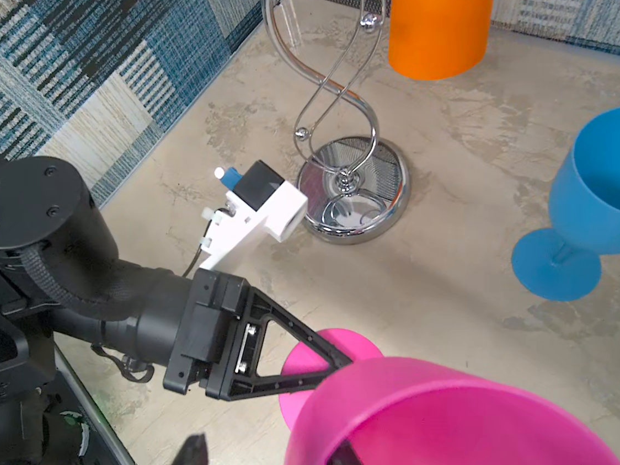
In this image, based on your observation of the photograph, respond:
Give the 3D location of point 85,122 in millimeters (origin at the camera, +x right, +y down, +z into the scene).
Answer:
(-374, -171, 585)

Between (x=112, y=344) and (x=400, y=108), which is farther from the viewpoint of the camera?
(x=400, y=108)

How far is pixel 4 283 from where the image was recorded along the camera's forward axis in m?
0.17

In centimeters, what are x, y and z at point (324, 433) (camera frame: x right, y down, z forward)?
(0.3, 4.5, 8.9)

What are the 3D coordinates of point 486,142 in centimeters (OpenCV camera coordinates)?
(21.3, -10.3, 49.5)

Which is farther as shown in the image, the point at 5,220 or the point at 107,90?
the point at 107,90

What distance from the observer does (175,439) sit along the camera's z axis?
410 mm

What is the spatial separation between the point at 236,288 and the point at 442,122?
0.42 meters

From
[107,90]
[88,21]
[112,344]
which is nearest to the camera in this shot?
[112,344]

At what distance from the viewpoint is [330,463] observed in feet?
0.28

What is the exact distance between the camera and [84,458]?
40.2cm

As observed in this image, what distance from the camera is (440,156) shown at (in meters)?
0.50

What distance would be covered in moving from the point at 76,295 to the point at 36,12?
48.9 centimetres

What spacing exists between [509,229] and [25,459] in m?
0.55

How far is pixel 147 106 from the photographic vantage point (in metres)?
0.66

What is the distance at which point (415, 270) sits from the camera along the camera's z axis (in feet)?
1.45

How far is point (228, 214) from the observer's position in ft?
0.81

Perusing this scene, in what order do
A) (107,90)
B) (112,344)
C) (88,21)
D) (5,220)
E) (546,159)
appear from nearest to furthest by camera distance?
1. (5,220)
2. (112,344)
3. (546,159)
4. (88,21)
5. (107,90)

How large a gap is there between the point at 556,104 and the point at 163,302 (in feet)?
1.68

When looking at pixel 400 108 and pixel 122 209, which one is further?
pixel 122 209

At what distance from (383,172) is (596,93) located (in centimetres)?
25.9

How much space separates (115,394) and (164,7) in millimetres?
574

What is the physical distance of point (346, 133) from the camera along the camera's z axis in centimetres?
55.1
